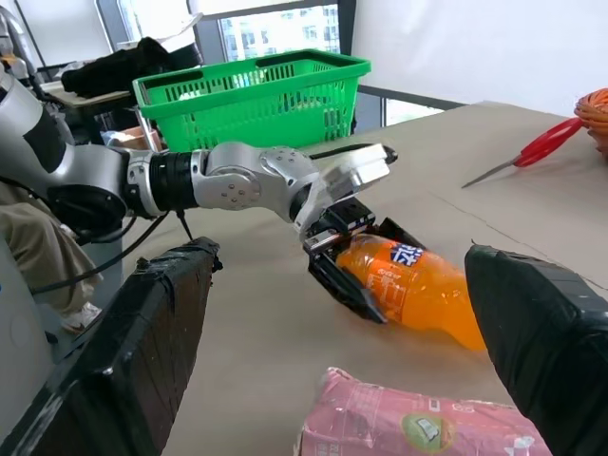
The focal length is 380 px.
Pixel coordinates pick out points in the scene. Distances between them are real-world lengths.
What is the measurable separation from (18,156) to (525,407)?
358 mm

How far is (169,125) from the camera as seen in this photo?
58.4cm

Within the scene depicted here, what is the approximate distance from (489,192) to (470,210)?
5.4cm

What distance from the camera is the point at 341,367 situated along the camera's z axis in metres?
0.257

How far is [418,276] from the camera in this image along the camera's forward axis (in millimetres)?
261

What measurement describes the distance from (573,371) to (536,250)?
33.7 cm

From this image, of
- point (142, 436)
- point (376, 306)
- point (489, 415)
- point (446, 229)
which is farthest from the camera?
point (446, 229)

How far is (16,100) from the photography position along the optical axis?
28.2 cm

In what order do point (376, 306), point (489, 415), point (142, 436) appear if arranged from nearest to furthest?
point (142, 436), point (489, 415), point (376, 306)

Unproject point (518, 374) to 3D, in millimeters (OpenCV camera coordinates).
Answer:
(45, 30, 77)

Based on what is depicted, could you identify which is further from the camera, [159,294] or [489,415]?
[489,415]

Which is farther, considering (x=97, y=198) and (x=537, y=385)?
(x=97, y=198)

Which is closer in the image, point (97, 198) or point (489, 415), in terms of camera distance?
point (489, 415)

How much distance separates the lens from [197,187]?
35.3 centimetres

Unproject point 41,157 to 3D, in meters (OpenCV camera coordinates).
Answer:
(-0.212, -0.058, 0.304)

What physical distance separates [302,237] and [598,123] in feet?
1.388

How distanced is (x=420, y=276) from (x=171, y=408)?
0.708 feet

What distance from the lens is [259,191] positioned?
0.350 metres

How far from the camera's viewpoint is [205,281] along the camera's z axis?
9.7 cm

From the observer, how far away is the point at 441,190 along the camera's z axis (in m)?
0.468

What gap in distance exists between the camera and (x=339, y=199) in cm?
30.5

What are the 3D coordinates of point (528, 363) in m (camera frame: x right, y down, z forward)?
(0.045, 0.027, 0.073)
